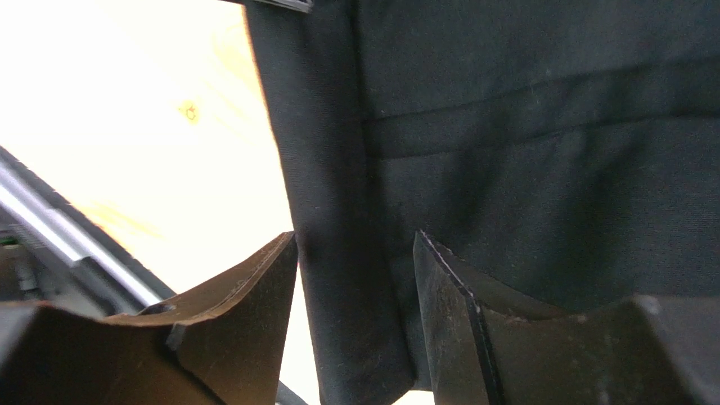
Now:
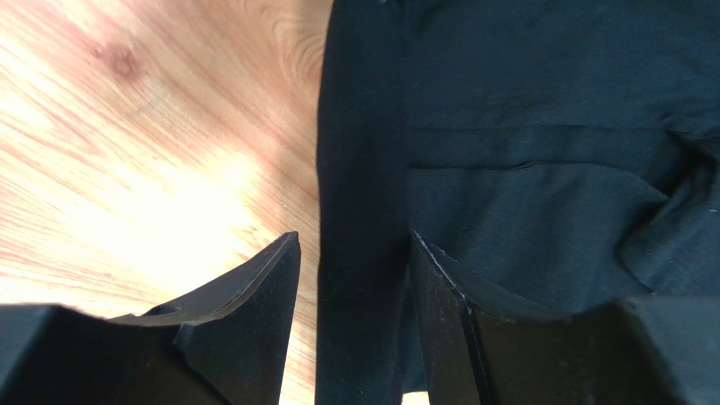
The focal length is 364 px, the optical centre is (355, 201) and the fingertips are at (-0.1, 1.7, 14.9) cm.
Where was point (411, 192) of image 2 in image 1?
[397, 183]
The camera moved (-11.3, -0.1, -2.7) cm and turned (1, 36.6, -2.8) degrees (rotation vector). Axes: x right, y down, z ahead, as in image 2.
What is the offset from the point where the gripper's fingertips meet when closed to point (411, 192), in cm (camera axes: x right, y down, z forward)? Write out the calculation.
In image 1: (397, 183)
Lens distortion: small
Corrected for the turn = (397, 183) rotated by (-1, -36.6, 2.8) degrees = (146, 183)
Shift in x = 146 - 411 = -265 px
Pixels from centre = 146 - 355 = -209 px
Depth = (focal length * move right - pixels from centre * move ahead) / shift = (364 * (-11.3) - (-209) * (-2.7)) / (-265) = (-4113.2 - 564.3) / (-265) = -4677.5 / (-265) = 17.7 cm
Right of the camera = (x - centre x) * depth / focal length = (411 - 355) * 17.7 / 364 = 2.7 cm
Down from the camera = (y - centre y) * depth / focal length = (192 - 201) * 17.7 / 364 = -0.4 cm
Offset = (right, down, depth) - fingertips = (2.7, -0.4, 17.7) - (-0.1, 1.7, 14.9) = (2.8, -2.1, 2.8) cm
Is that point where the fingertips would close? no
